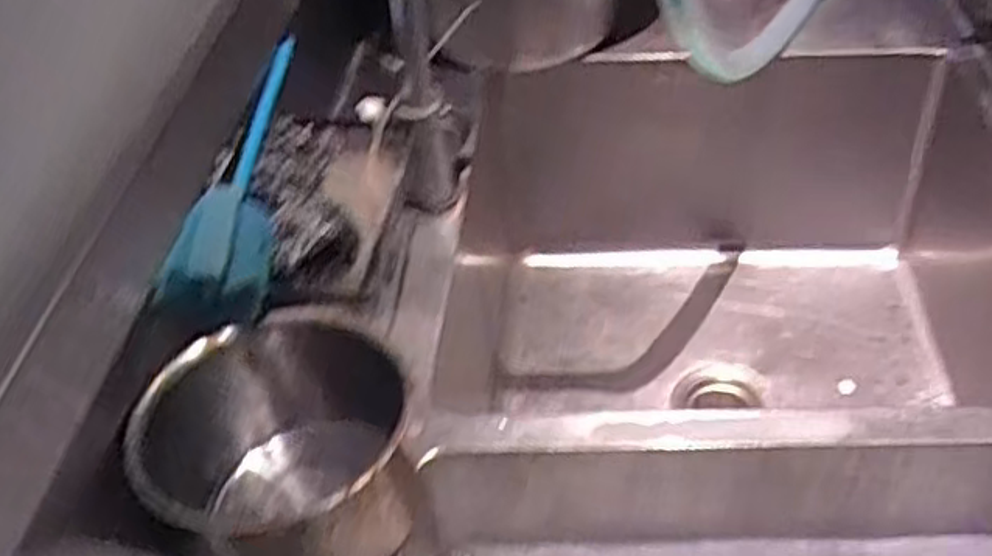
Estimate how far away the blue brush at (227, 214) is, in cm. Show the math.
Opposite edges: (294, 37), (199, 328)
Actual size across the line of sight ~ 21.4 cm
Size in pixels = sqrt((294 - 199)**2 + (328 - 37)**2) = 306 px
Focal length ~ 910 px
Distance from the camera = focal length * actual size / size in pixels = 910 * 21.4 / 306 = 63.6 cm
